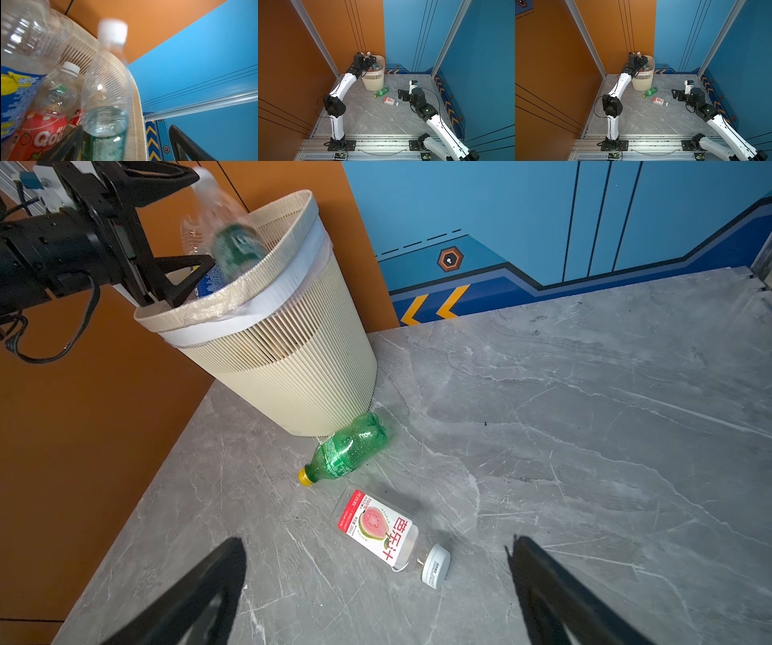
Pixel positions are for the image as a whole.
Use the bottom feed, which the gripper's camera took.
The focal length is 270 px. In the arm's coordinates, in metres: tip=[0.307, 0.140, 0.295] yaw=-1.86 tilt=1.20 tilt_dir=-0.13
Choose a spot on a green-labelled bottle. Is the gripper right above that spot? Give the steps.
Green-labelled bottle: pixel (233, 244)
Going straight down, the gripper lands at: (471, 611)
Gap right in the image ≈ -0.168 m
Gap up in the image ≈ 0.315 m
Image right, in the arm's axes = (cos(yaw), sin(yaw)) = (cos(-1.86), sin(-1.86)) = (-0.285, -0.958)
Image up, in the arm's axes = (-sin(yaw), cos(yaw)) = (0.958, -0.285)
Move = gap right × image right + gap up × image up = -0.168 × (-0.285, -0.958) + 0.315 × (0.958, -0.285) = (0.350, 0.071) m
Goal = tip + move = (0.307, 0.140) + (0.350, 0.071) = (0.657, 0.211) m
Distance to move = √(0.350² + 0.071²) = 0.357 m
Lined up (within 0.02 m)? 0.357 ≥ 0.02, so no
